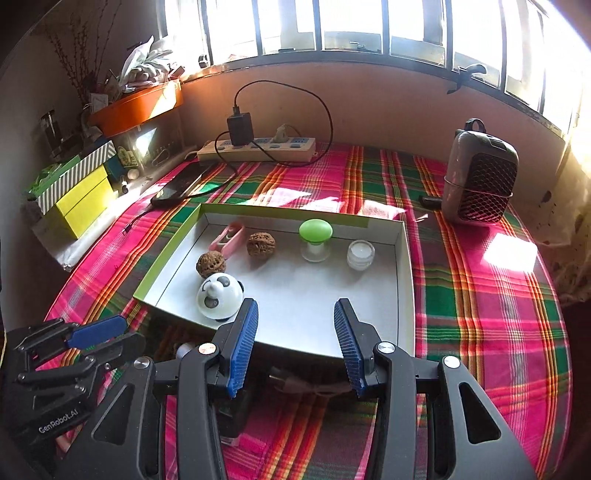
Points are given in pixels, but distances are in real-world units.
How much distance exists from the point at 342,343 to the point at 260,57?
0.56 m

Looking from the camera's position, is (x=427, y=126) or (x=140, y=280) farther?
(x=427, y=126)

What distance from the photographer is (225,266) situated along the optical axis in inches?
9.02

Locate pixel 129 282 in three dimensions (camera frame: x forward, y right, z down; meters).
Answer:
(0.232, -0.208, 0.044)

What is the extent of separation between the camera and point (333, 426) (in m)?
0.13

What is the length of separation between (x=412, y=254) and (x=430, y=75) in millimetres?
385

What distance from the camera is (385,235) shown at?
234 millimetres

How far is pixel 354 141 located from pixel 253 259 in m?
0.38

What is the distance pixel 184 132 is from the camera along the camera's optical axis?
55.2 centimetres

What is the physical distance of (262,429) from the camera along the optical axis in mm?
127

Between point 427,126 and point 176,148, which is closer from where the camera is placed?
point 427,126

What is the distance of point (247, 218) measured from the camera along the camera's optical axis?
268 millimetres

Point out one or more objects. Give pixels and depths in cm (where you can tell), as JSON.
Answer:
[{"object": "dark phone", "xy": [181, 187], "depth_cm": 35.7}, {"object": "charger", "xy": [241, 129], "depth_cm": 41.2}, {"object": "pink clip", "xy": [229, 238], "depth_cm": 24.9}, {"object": "small clear jar", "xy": [360, 254]}, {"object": "panda-faced white knob", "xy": [217, 292], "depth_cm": 18.8}, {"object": "small grey heater", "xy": [478, 175], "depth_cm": 20.0}]

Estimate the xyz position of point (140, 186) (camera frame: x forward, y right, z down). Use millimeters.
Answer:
(429, -357, -143)

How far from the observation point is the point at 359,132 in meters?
0.45

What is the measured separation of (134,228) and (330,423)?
14.88 inches

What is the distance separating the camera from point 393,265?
0.22 metres

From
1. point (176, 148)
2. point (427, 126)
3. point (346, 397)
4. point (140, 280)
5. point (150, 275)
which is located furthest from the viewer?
point (176, 148)
